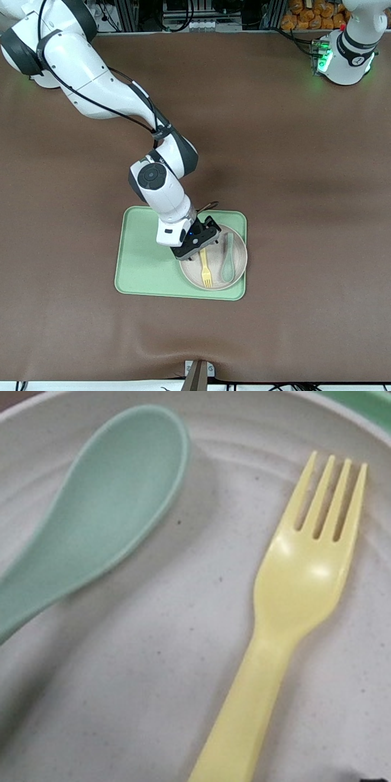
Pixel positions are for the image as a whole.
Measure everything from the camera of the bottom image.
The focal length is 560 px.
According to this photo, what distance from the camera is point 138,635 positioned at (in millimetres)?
175

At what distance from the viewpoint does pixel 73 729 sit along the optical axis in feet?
0.557

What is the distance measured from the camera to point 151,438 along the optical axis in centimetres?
17.0

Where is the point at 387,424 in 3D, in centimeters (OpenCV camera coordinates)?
(6.2, -5.2, 17.6)

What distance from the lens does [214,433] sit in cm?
17.5

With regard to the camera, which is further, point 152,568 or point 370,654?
point 152,568

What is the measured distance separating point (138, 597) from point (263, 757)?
6.2 centimetres

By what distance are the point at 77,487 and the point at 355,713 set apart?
0.344 feet

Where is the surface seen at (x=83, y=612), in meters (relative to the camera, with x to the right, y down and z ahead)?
(-0.035, 0.008, 0.179)

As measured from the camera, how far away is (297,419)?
0.534 feet

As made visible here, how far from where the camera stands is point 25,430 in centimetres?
17.4

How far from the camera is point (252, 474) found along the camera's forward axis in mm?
176

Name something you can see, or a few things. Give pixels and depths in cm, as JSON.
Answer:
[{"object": "spoon", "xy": [28, 595], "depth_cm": 15.9}, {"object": "fork", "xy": [259, 695], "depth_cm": 15.7}, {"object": "plate", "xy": [158, 665], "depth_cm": 17.1}]

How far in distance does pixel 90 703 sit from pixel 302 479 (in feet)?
0.305

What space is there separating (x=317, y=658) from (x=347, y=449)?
61 millimetres

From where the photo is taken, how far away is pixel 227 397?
0.166 meters
